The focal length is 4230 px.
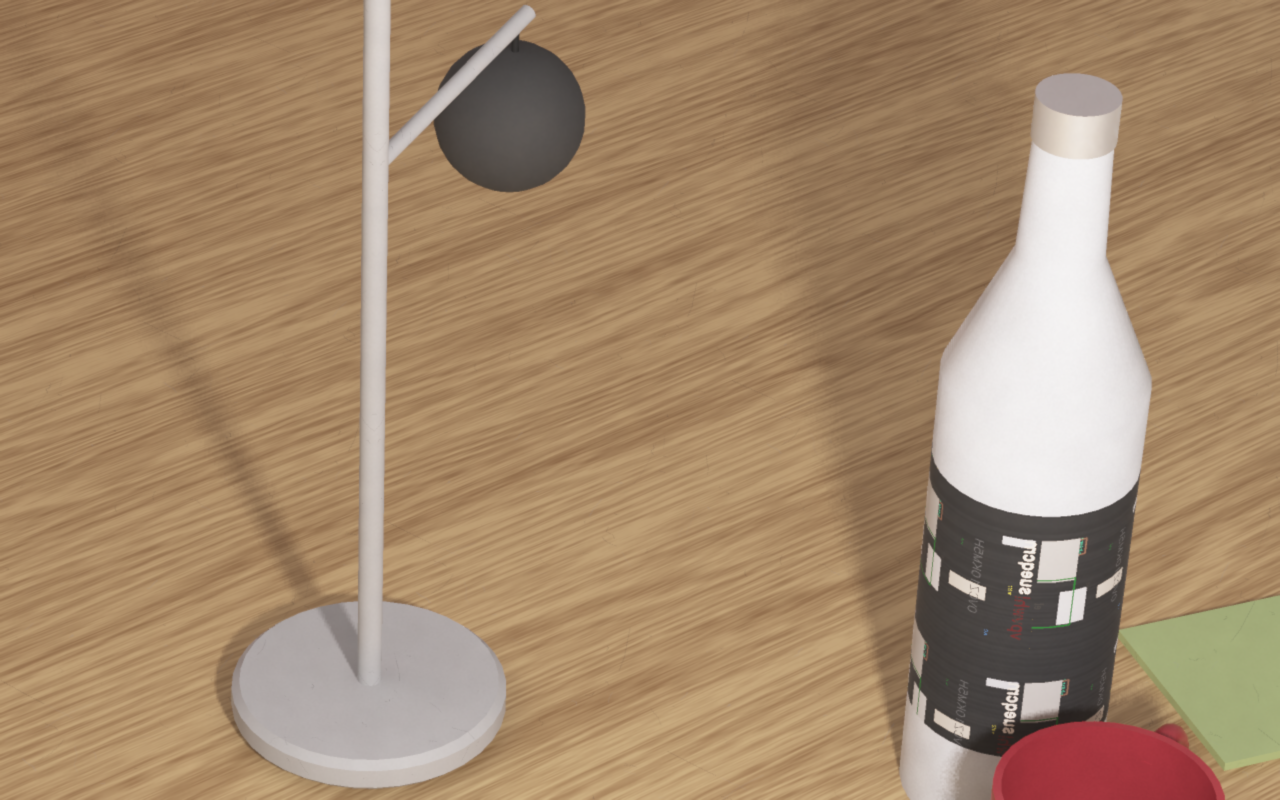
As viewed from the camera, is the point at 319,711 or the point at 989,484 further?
the point at 319,711

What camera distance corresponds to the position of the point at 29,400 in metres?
1.803

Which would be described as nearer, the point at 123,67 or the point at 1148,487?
the point at 1148,487

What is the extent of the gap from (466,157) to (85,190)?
0.436 meters

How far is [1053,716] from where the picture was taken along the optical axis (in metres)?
1.558

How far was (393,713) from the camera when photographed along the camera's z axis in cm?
161.4

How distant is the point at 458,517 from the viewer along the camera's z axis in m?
1.746

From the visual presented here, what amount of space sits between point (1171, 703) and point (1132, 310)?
288mm

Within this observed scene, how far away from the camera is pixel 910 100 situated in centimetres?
205.1

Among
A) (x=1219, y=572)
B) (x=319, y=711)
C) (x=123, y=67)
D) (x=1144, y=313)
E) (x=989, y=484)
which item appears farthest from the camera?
(x=123, y=67)

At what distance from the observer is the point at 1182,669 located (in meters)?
1.676

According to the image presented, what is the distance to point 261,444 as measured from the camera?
5.851 ft

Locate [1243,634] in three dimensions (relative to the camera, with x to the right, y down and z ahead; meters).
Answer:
(0.242, 0.094, 1.697)

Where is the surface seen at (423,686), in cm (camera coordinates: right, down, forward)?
(-8.3, 11.0, 162.8)

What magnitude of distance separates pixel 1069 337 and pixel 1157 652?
0.246 metres

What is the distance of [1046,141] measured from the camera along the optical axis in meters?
1.451

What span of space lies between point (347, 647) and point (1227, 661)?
0.350m

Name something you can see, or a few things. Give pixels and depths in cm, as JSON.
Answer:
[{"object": "bottle", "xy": [1030, 473], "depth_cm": 149.5}]
